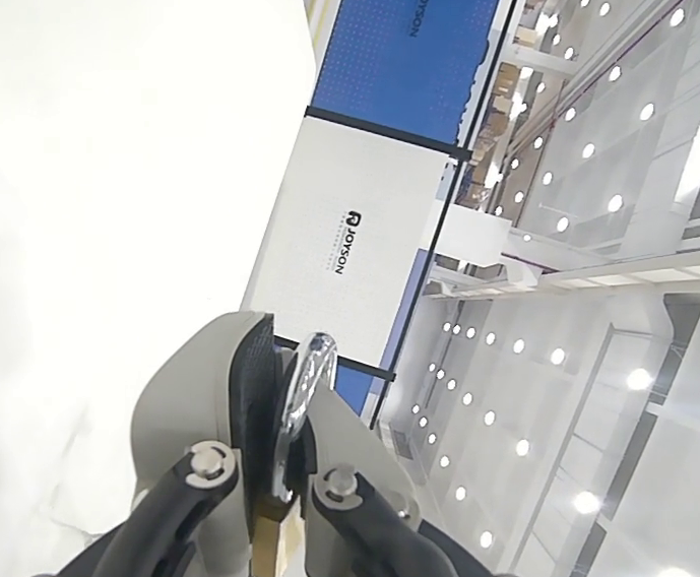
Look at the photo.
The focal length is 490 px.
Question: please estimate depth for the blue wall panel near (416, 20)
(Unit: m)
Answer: Approximately 2.84 meters.

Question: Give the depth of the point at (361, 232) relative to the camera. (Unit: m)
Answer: Approximately 2.94 meters.

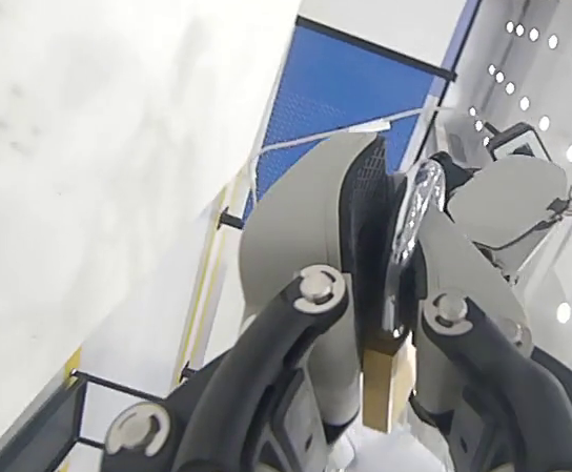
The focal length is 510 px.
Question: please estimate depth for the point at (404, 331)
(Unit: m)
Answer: Approximately 0.12 meters.

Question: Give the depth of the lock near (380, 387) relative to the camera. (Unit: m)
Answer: Approximately 0.12 meters.

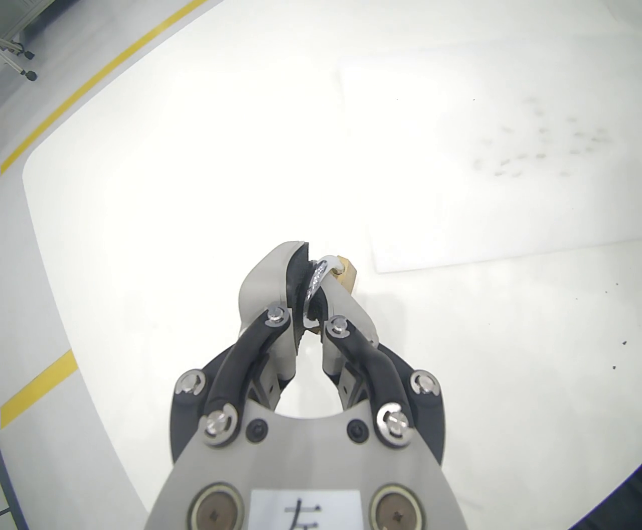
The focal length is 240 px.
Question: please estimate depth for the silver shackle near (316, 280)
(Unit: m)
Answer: Approximately 0.11 meters.

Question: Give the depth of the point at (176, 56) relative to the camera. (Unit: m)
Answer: Approximately 0.25 meters.

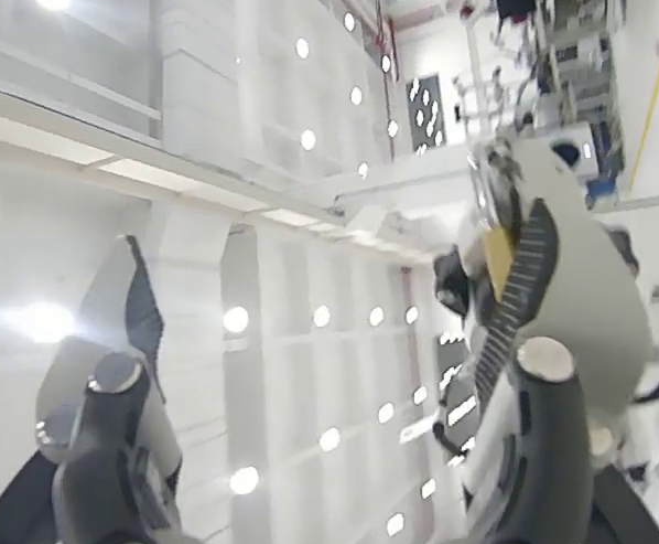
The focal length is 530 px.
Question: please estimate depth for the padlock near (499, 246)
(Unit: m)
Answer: Approximately 0.18 meters.

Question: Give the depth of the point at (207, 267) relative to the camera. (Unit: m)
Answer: Approximately 4.05 meters.

